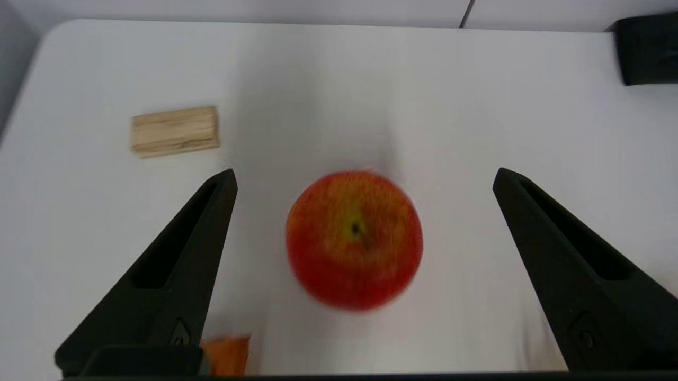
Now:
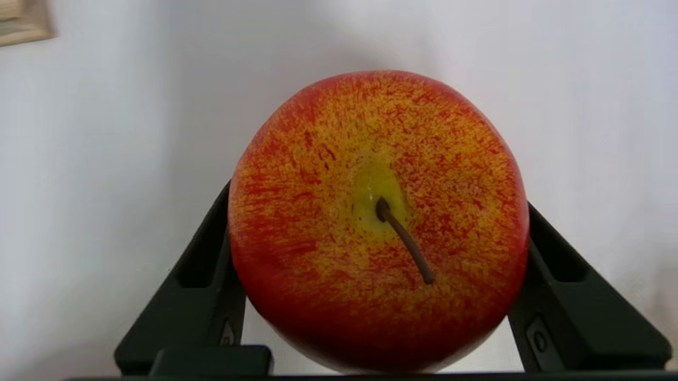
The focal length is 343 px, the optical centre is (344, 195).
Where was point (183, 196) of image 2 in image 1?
[281, 232]
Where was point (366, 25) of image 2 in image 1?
[386, 146]
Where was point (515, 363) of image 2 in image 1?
[477, 348]
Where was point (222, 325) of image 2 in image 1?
on the gripper
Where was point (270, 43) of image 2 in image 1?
[333, 154]
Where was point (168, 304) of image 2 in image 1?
on the gripper
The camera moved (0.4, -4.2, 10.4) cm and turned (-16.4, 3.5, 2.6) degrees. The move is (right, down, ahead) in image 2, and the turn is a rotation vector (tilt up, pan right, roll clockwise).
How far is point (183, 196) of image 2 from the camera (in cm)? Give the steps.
In image 1: (281, 232)
Lens distortion: small
With the camera's turn undone = (281, 232) rotated by (16.4, -3.5, -2.6) degrees = (258, 136)
Shift in x = 258 - 183 = 75 px
Pixels from centre = 258 - 344 = -86 px
Depth = (focal length × move right - pixels from centre × move ahead) / shift = (343 × 0.4 - (-86) × 10.4) / 75 = (137.2 - (-894.4)) / 75 = 1031.6 / 75 = 13.8 cm
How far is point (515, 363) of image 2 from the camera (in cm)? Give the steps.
In image 1: (477, 348)
Lens distortion: small
With the camera's turn undone = (477, 348) rotated by (16.4, -3.5, -2.6) degrees = (448, 234)
Shift in y = 234 - 363 = -129 px
Pixels from centre = 234 - 195 = 39 px
Depth = (focal length × move down - pixels from centre × move ahead) / shift = (343 × (-4.2) - 39 × 10.4) / (-129) = (-1440.6 - 405.6) / (-129) = -1846.2 / (-129) = 14.3 cm
